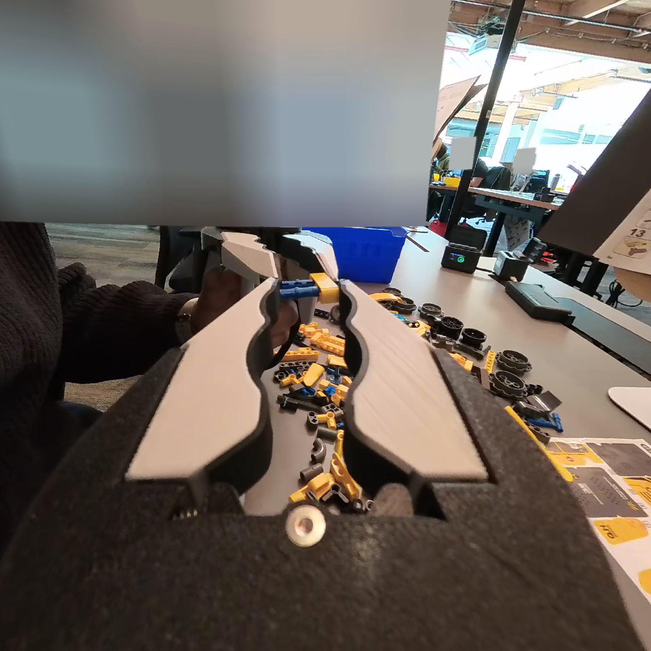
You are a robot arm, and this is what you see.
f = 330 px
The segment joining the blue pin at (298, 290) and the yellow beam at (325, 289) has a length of 1.3cm.
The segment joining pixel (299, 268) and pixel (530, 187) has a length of 417.4cm.
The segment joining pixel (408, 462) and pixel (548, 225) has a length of 47.4cm.
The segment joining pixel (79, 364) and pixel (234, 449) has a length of 35.3cm.
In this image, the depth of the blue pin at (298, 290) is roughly 16.2cm.
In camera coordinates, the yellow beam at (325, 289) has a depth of 16.2cm.
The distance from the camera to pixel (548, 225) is 42.8cm.
